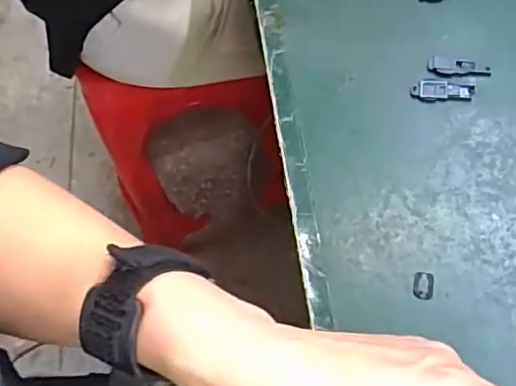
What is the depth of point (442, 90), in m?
0.370
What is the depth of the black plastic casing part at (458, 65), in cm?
38.0
